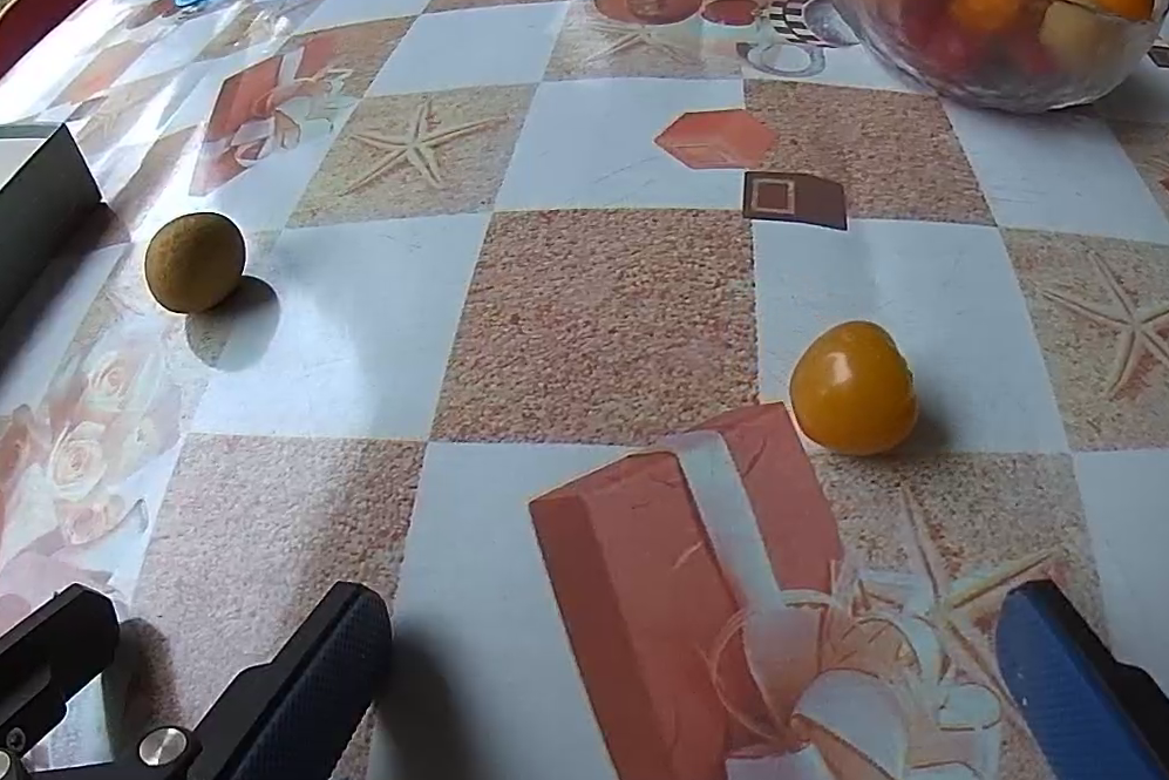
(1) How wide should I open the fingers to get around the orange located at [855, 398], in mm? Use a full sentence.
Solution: The orange located at [855, 398] is approximately 21mm in width.
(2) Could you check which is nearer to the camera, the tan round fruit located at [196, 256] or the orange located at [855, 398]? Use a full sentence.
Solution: When the tan round fruit located at [196, 256] and the orange located at [855, 398] are compared by distance to the camera, the closer is the orange.
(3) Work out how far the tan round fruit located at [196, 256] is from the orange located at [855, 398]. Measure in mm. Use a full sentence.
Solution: Going straight from the tan round fruit located at [196, 256] to the orange located at [855, 398] covers 153mm.
